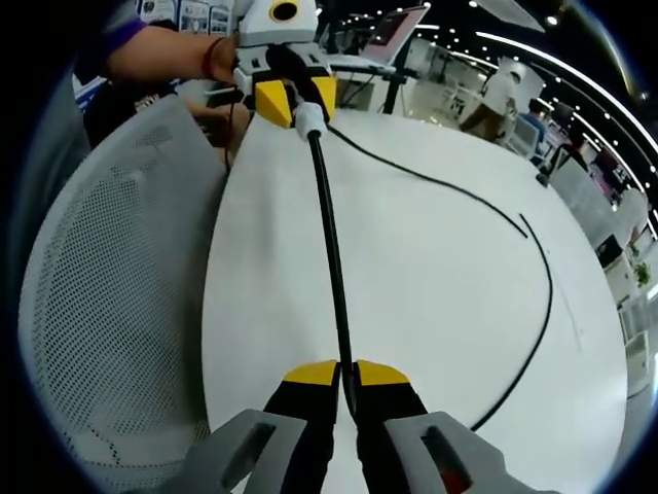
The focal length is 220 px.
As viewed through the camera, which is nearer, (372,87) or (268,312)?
(268,312)

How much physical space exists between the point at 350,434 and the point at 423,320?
0.130 m

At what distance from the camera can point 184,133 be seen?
20.4 cm

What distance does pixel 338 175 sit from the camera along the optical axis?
312 millimetres

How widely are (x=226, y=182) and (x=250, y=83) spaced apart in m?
0.196

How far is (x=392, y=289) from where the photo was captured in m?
0.217

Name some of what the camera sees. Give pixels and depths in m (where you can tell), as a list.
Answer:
- cable (331, 237)
- gland (309, 115): 0.120 m

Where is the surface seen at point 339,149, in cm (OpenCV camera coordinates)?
(0.2, -19.2, 35.9)

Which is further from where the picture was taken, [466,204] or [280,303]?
[466,204]

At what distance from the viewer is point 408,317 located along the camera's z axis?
7.96 inches

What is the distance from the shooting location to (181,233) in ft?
0.664

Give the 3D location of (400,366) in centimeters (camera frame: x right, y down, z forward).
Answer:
(5.6, 9.9, 17.4)

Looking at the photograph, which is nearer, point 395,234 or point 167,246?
point 167,246

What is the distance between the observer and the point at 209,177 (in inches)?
10.22

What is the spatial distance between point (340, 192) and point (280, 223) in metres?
0.096

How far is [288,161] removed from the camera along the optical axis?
12.64 inches

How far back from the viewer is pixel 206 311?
0.176 m

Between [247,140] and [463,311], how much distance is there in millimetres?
451
